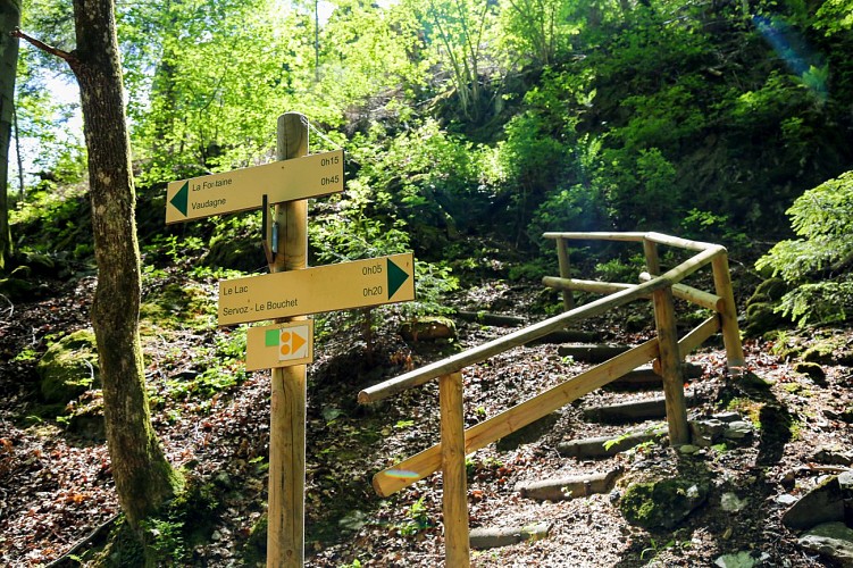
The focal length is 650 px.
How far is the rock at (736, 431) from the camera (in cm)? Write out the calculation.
Edge pixels: (723, 431), (753, 429)
Real size: about 20.3 cm
Apparent size = sqrt((753 - 723)^2 + (431 - 429)^2) = 30 px
Depth = focal length * real size / apparent size = 650 * 20.3 / 30 = 439.8 cm
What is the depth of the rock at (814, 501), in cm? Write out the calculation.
Edge pixels: (781, 519), (844, 503)
Real size: about 34.4 cm
Apparent size = sqrt((844 - 781)^2 + (519 - 503)^2) = 65 px
Depth = focal length * real size / apparent size = 650 * 34.4 / 65 = 344.0 cm
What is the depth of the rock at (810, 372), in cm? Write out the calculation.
Edge pixels: (796, 365), (826, 382)
Real size: about 28.4 cm
Apparent size = sqrt((826 - 796)^2 + (382 - 365)^2) = 34 px
Depth = focal length * real size / apparent size = 650 * 28.4 / 34 = 542.9 cm
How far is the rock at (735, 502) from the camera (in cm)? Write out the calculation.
Edge pixels: (719, 502), (747, 502)
Real size: about 15.8 cm
Apparent size = 747 - 719 = 28 px
Depth = focal length * real size / apparent size = 650 * 15.8 / 28 = 366.8 cm
